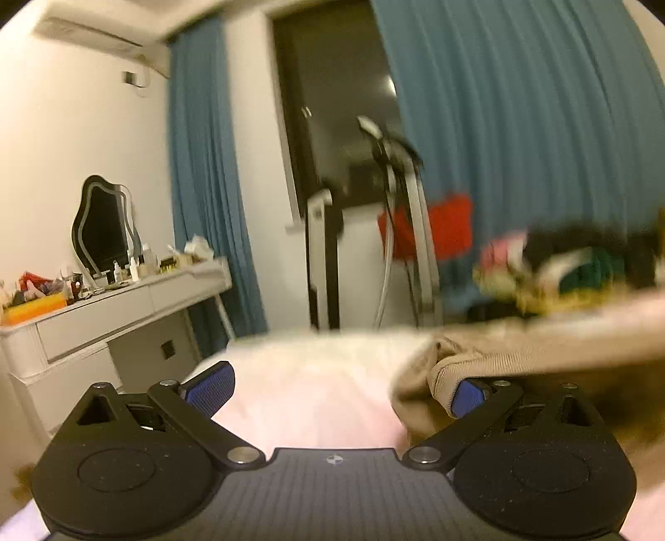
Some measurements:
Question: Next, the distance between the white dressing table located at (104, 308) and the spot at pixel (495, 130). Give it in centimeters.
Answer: 173.9 cm

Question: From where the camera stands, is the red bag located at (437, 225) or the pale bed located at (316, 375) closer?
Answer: the pale bed

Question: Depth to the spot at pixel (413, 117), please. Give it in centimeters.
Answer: 119.0 cm

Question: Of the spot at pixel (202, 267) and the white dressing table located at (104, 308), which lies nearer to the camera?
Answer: the white dressing table located at (104, 308)

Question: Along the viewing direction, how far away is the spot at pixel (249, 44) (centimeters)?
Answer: 142.5 cm

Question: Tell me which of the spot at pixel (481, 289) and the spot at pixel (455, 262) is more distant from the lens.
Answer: the spot at pixel (455, 262)

